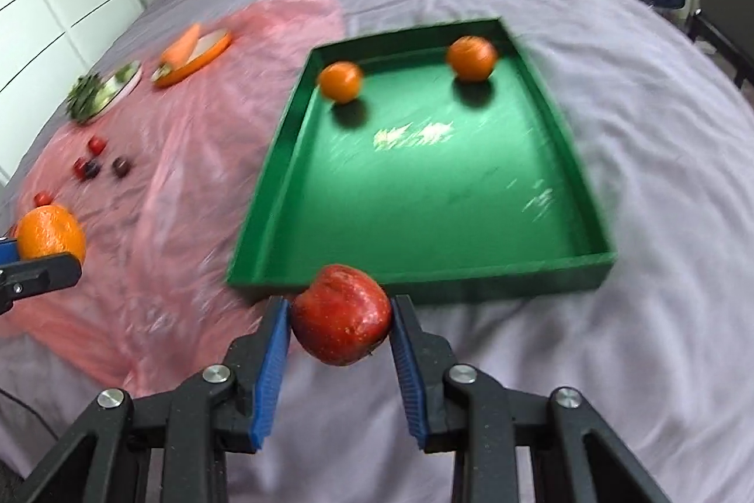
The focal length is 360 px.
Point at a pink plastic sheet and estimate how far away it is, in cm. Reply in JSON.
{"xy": [152, 312], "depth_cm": 23.7}
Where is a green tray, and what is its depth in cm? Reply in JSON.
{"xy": [454, 191], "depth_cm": 23.4}
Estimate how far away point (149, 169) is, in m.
0.376
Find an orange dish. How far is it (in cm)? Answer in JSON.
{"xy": [210, 45], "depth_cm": 59.4}
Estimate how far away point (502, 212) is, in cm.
21.1
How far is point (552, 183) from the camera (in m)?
0.211
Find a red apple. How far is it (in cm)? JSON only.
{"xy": [340, 317], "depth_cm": 10.5}
